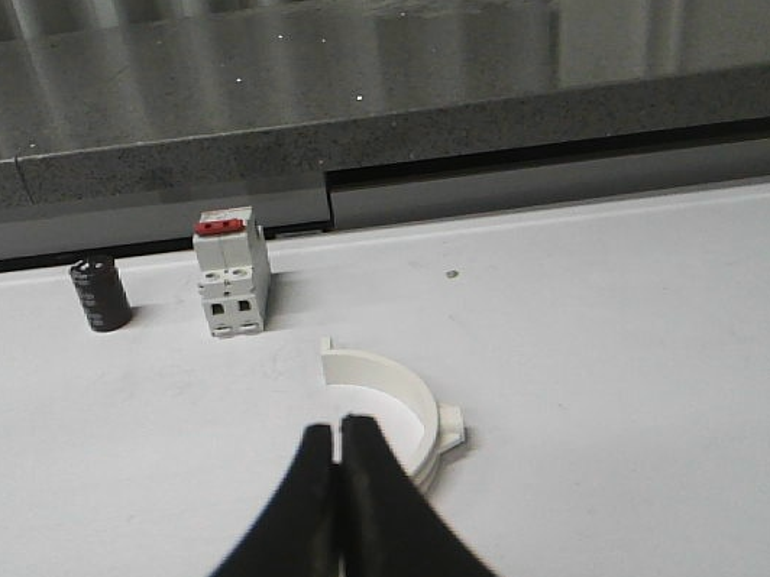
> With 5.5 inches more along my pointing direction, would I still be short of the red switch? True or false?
True.
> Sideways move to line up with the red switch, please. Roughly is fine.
3 inches left to line up with the red switch.
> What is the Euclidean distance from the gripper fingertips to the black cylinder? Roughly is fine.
The black cylinder is 16 inches away.
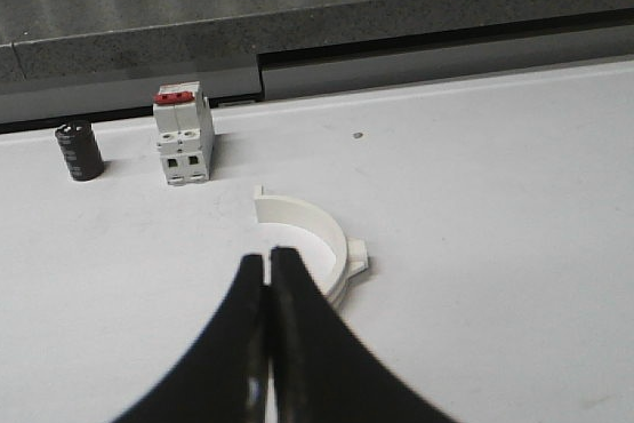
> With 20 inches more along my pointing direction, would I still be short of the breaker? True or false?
False.
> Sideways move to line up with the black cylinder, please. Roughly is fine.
7 inches left to line up with the black cylinder.
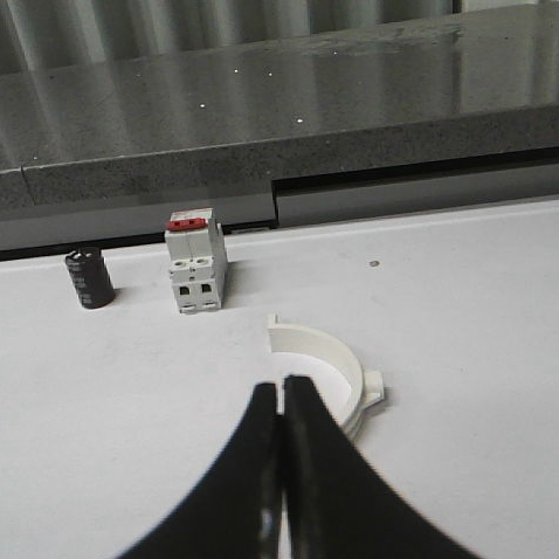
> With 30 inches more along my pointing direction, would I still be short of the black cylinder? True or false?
False.
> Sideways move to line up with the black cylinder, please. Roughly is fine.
6 inches left to line up with the black cylinder.
